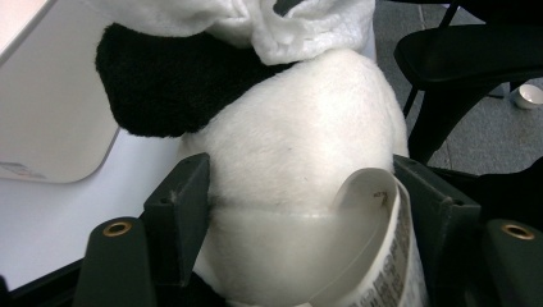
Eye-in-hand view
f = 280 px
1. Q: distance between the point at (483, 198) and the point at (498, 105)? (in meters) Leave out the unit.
1.20
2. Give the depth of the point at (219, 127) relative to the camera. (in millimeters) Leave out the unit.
94
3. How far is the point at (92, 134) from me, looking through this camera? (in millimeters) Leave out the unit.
268
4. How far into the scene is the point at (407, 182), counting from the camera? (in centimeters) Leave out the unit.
8
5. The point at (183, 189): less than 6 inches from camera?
Yes.
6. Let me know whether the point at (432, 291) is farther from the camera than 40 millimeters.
Yes.
